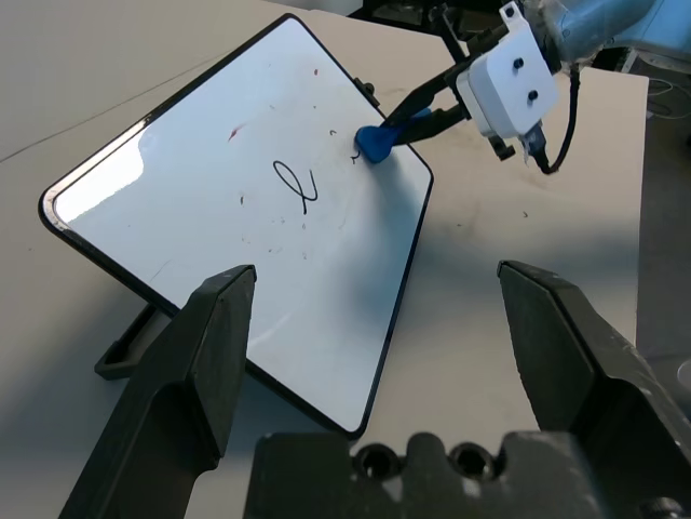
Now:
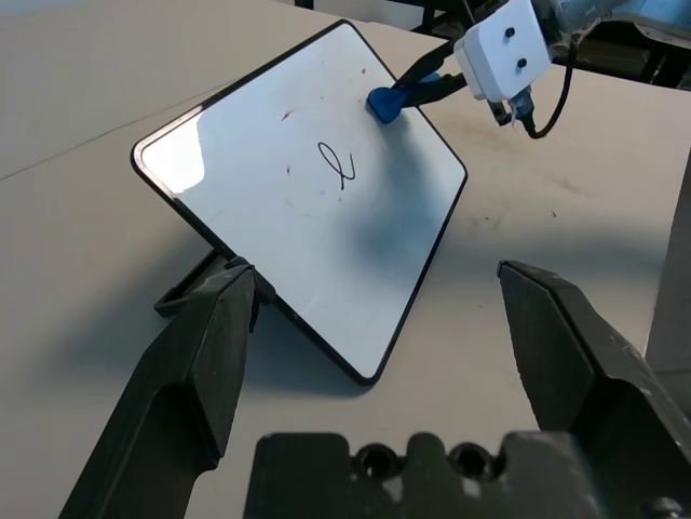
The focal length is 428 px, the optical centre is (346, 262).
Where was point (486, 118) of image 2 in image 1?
hidden
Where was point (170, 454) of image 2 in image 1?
on the gripper
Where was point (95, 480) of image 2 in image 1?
on the gripper
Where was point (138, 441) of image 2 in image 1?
on the gripper
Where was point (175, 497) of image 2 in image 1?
on the gripper
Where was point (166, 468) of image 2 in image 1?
on the gripper
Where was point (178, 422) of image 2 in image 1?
on the gripper
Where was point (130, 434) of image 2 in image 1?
on the gripper
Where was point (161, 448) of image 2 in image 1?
on the gripper
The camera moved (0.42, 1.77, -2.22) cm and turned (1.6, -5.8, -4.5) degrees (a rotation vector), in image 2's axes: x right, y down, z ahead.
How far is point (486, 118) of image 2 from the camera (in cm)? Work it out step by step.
In image 1: hidden, so can't triangulate
Depth by eye ≈ 34.0 cm
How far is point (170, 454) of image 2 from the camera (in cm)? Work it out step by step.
In image 1: it moves with the camera, so can't triangulate
Depth by eye ≈ 7.6 cm
